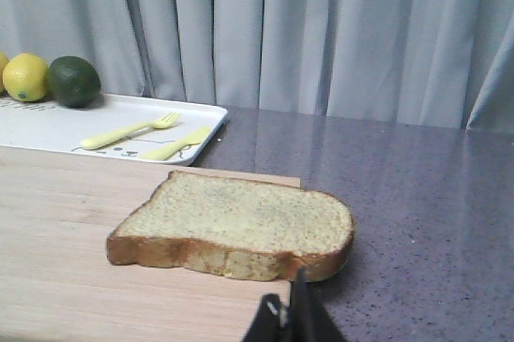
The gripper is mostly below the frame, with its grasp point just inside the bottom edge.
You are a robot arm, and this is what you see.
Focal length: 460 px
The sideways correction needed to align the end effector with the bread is 0.035 meters to the left.
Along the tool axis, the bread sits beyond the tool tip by 0.164 meters.
